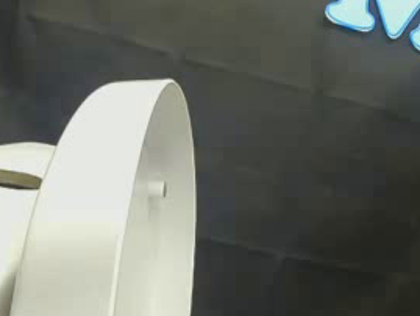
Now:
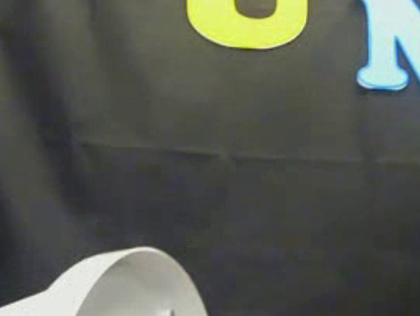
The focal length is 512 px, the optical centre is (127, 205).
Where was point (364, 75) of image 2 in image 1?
[332, 10]
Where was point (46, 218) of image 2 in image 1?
out of view
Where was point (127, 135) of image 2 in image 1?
[75, 20]
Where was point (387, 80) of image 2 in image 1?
[354, 20]
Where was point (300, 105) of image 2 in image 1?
[262, 23]
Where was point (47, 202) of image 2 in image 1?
out of view
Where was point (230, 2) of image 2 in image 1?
out of view
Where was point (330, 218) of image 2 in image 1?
[268, 141]
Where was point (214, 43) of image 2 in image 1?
out of view
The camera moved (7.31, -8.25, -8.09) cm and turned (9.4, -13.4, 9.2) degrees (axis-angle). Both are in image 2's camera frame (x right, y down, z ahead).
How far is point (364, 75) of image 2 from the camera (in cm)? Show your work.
Match in image 1: (332, 10)
Lens distortion: too large to triangulate
Depth by eye ≈ 99.7 cm
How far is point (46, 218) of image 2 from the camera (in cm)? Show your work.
Match in image 1: out of view, so can't triangulate
Depth by eye ≈ 110.4 cm
